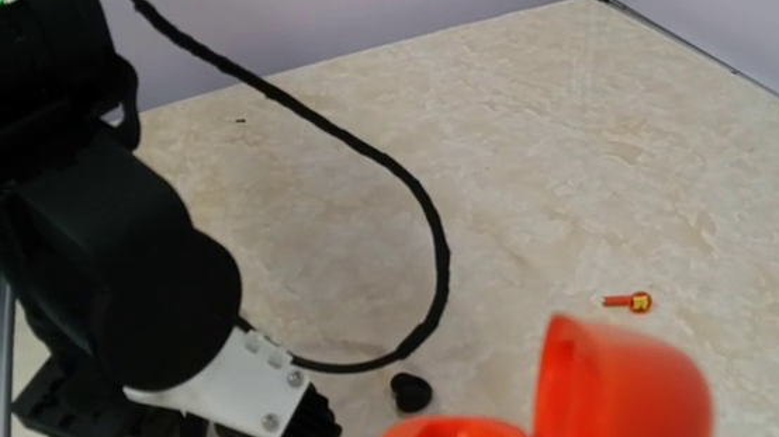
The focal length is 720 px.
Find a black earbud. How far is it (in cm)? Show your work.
Location: (409, 389)
Endpoints: (391, 393), (432, 393)
Size in pixels = 432 - 391 = 41 px
Actual size: about 2.3 cm
Depth = focal length * actual size / size in pixels = 720 * 2.3 / 41 = 40.4 cm
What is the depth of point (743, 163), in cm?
58.3
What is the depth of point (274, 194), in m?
0.596
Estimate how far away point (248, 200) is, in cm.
59.3
